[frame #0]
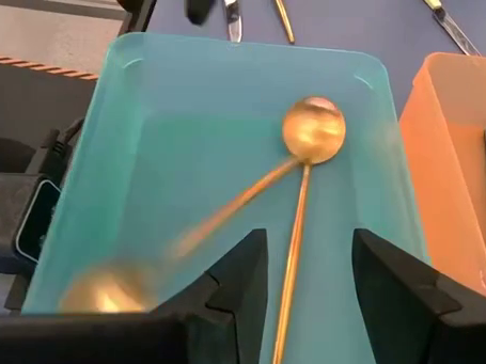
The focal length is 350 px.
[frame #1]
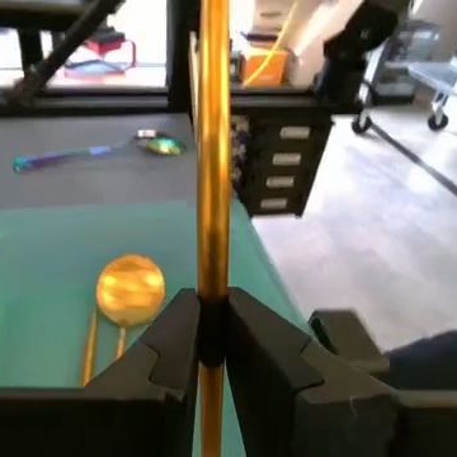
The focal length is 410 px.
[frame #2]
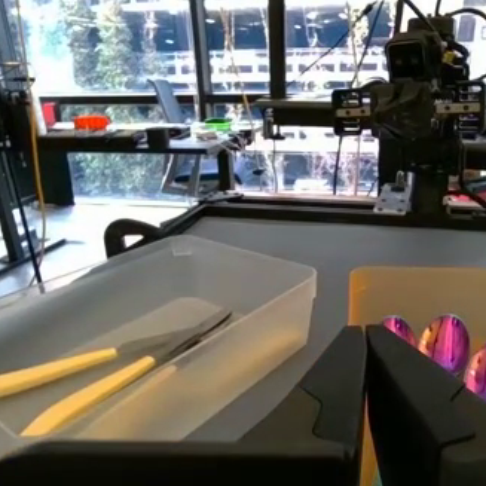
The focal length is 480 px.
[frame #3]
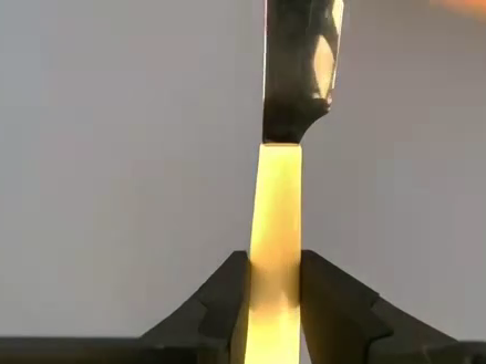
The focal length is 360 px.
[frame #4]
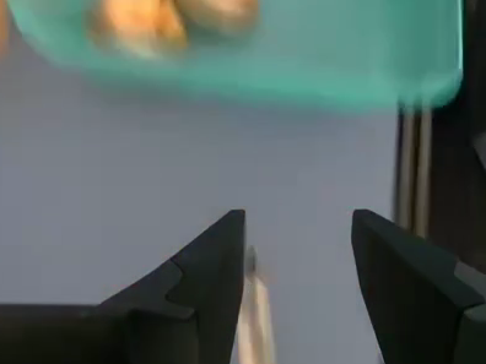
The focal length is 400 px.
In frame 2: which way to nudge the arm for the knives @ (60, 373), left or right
left
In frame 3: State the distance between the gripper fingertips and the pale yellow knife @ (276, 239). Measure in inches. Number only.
0.6
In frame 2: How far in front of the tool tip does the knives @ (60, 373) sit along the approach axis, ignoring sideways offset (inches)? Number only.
9.0
